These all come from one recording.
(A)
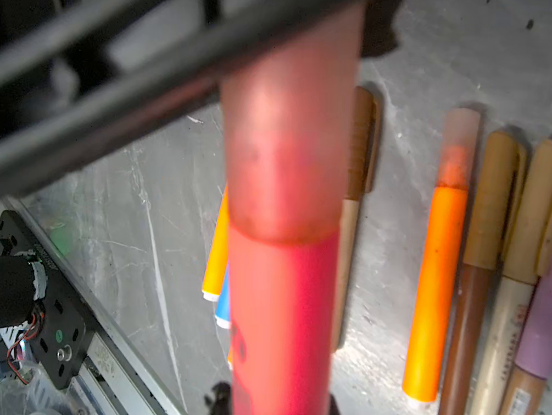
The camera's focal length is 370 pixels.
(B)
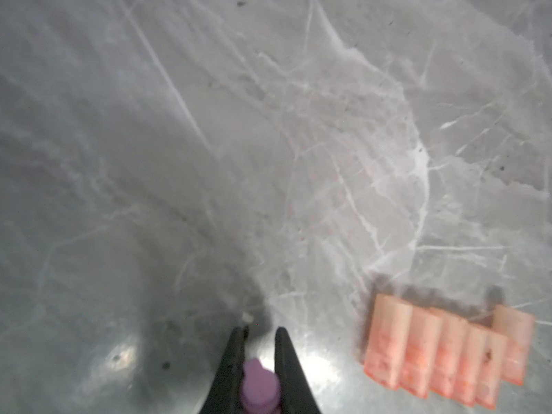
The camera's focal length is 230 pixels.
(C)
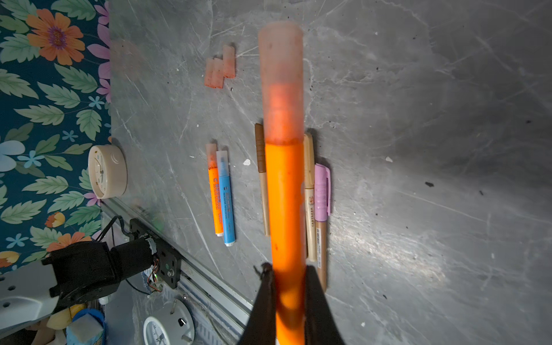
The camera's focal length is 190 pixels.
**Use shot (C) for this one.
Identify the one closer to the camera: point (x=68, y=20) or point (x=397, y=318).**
Point (x=397, y=318).

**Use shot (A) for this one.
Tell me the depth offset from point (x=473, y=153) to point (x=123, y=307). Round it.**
Point (x=123, y=307) is 12cm farther back.

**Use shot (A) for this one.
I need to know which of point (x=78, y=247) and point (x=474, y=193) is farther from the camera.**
It's point (x=78, y=247).

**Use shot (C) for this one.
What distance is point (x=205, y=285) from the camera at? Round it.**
It's about 34cm away.

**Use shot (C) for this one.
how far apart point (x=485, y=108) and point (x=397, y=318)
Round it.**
Roughly 19cm in a straight line.

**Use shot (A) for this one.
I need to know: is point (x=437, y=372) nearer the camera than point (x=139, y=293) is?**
yes

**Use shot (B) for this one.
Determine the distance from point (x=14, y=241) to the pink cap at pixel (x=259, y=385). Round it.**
roughly 9cm

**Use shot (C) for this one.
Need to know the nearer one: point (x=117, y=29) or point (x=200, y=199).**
Point (x=200, y=199) is closest.

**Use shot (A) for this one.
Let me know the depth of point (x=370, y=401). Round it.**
It's roughly 20cm from the lens.

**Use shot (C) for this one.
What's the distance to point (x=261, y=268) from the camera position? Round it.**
Roughly 27cm from the viewpoint.

